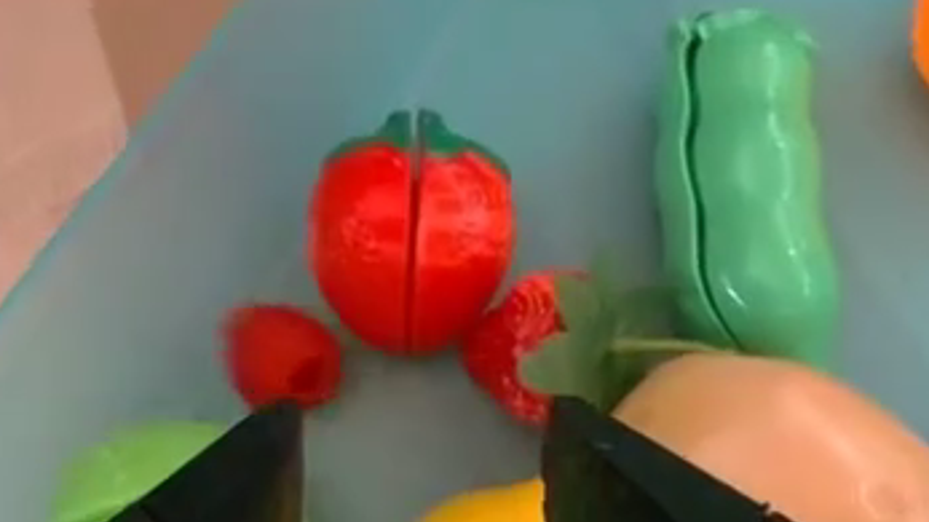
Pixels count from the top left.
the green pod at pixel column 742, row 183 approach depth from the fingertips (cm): 6.6
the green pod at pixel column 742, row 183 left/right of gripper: right
